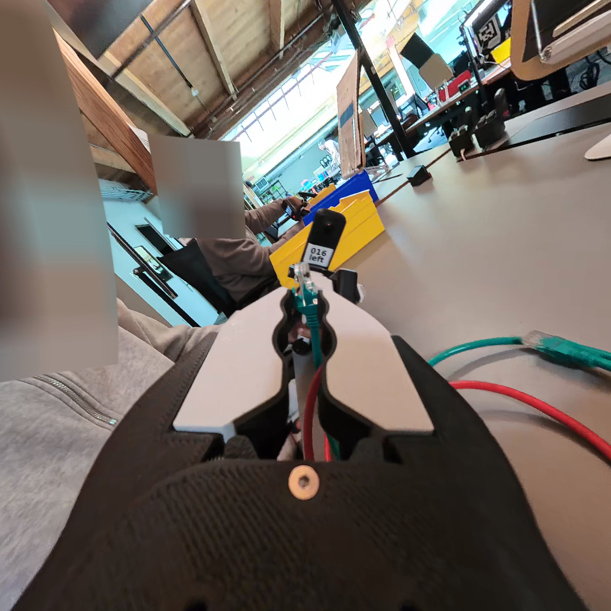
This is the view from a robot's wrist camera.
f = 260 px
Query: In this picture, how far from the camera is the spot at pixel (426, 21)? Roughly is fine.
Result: 488 cm
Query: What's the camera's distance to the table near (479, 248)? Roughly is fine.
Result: 34 cm
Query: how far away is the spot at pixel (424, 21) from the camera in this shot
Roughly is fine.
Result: 489 cm
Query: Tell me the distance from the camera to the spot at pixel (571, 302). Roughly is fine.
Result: 20 cm
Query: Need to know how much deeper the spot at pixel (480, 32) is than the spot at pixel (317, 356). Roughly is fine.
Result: 163 cm
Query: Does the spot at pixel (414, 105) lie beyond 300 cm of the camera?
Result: Yes
